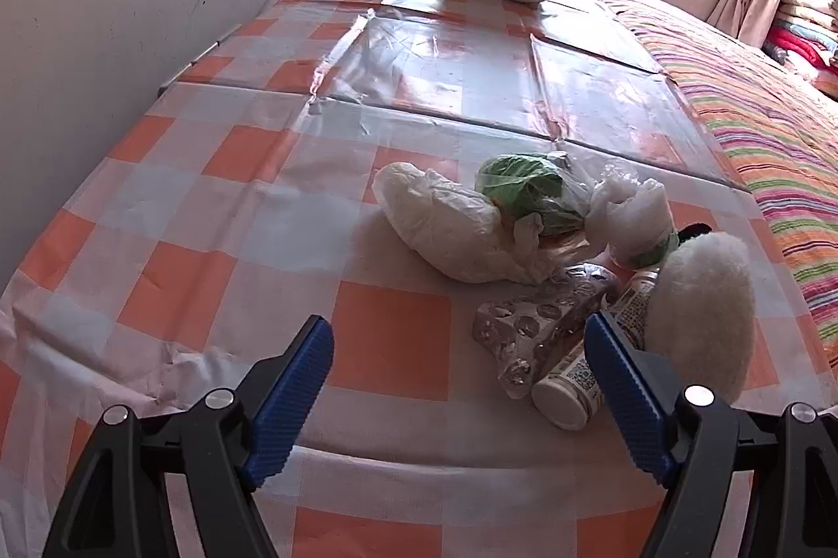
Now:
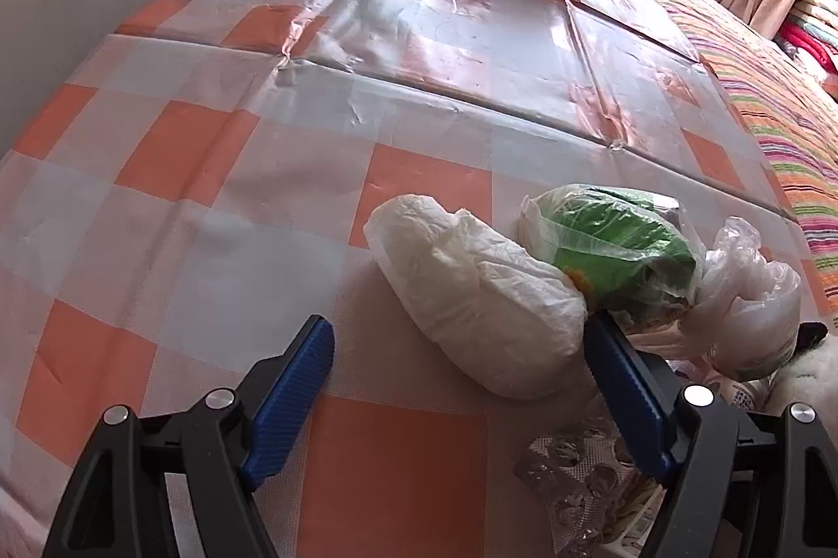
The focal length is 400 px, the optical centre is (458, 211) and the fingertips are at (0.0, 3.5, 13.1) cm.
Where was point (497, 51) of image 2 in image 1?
[468, 82]
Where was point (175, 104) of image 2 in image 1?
[238, 127]
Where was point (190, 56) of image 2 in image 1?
[243, 96]
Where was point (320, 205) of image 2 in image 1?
[343, 181]
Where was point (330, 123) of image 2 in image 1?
[347, 135]
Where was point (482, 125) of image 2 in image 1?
[453, 132]
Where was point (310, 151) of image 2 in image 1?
[335, 152]
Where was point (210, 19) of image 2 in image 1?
[252, 71]
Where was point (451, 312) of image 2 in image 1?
[419, 223]
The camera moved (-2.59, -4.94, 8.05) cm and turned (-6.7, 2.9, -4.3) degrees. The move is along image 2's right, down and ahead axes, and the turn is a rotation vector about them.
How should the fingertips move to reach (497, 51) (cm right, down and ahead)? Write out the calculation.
In image 1: (468, 82)
Lens distortion: too large to triangulate
Depth by eye ≈ 26.4 cm
Right of the camera ≈ 2.7 cm
Down from the camera ≈ -11.2 cm
Offset = (right, down, depth) - fingertips = (2.7, -11.2, 26.4) - (0.0, 3.5, 13.1) = (2.7, -14.7, 13.3) cm
Is that point where the fingertips would close? no
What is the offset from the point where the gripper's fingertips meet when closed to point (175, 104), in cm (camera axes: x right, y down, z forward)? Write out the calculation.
In image 1: (238, 127)
Lens distortion: large, but it mostly cancels out here
With the camera's turn undone = (238, 127) rotated by (6.7, -2.9, 4.3) degrees = (212, 55)
Shift in y = 55 - 104 = -49 px
Pixels from centre = 55 - 211 = -156 px
Depth = (focal length * move down - pixels from centre * move ahead) / shift = (400 * (-4.94) - (-156) * 8.05) / (-49) = (-1976 - (-1255.8)) / (-49) = -720.2 / (-49) = 14.7 cm
Right of the camera ≈ -13.2 cm
Down from the camera ≈ -5.0 cm
Offset = (right, down, depth) - fingertips = (-13.2, -5.0, 14.7) - (0.0, 3.5, 13.1) = (-13.2, -8.5, 1.6) cm
Is that point where the fingertips would close? no
